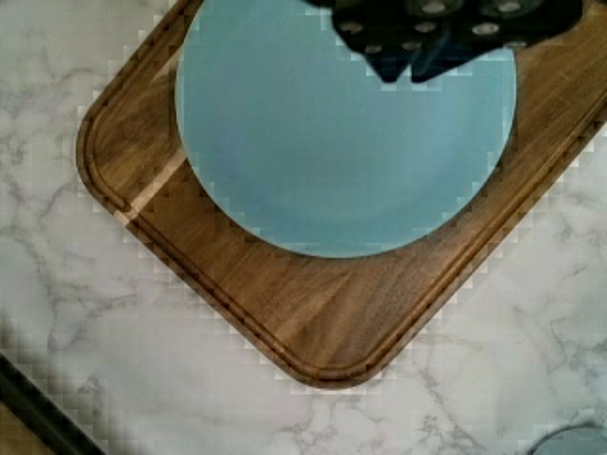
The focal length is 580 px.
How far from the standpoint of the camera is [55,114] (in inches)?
19.79

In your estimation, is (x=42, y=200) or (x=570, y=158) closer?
(x=570, y=158)

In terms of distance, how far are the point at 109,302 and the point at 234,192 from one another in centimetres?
14.6

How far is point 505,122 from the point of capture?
0.428 meters

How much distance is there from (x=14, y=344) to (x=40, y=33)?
0.271m

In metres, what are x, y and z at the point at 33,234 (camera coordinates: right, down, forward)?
(-0.232, 0.006, 0.500)

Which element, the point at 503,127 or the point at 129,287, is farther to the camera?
the point at 129,287

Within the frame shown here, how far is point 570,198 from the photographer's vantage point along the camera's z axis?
17.86 inches

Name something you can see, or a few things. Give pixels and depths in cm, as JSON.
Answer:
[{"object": "wooden board", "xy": [327, 313], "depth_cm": 46.2}, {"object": "light blue plate", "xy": [334, 143], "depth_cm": 45.6}]

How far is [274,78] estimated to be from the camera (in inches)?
18.22

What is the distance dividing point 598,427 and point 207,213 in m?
0.341

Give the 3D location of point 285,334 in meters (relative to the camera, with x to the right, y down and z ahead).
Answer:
(-0.014, 0.085, 0.467)

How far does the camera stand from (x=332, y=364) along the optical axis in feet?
1.514

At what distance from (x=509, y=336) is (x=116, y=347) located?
0.316 metres

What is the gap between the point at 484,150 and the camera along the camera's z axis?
432 mm

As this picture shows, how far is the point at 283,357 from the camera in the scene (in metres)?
0.468

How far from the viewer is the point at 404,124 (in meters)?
0.450

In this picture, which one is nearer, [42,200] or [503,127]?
[503,127]
